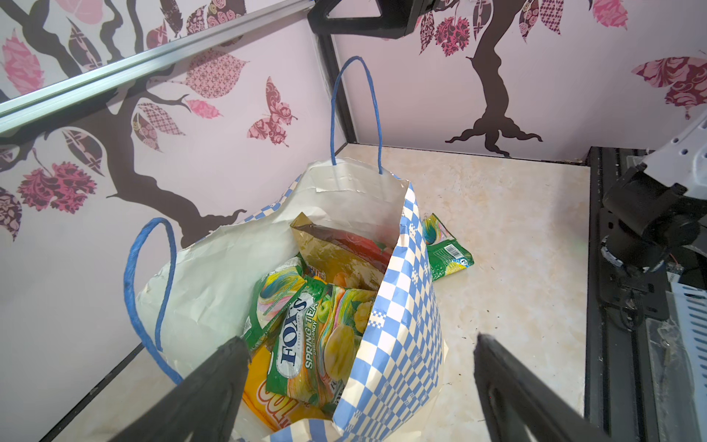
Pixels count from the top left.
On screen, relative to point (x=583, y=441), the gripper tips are higher.
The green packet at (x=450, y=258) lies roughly 0.407 m from the fingertips.
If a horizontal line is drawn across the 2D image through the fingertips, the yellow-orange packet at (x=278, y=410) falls below it.
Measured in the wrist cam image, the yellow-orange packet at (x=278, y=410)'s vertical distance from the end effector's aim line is 0.229 m down.
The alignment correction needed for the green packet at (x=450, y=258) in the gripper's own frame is 0.176 m right and 0.194 m down.
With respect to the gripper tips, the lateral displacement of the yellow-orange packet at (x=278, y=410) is 0.089 m left.
